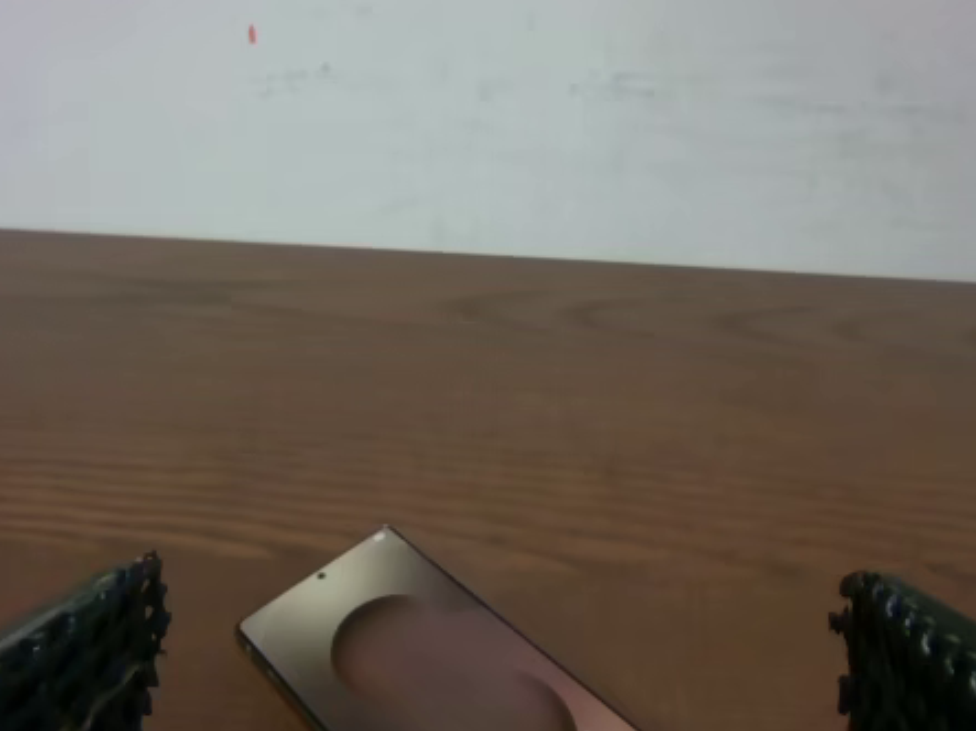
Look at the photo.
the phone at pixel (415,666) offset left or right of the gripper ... Left: 3.8 cm
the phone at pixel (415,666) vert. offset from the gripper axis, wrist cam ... Down: 14.7 cm
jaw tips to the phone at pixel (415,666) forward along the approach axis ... 11.7 cm
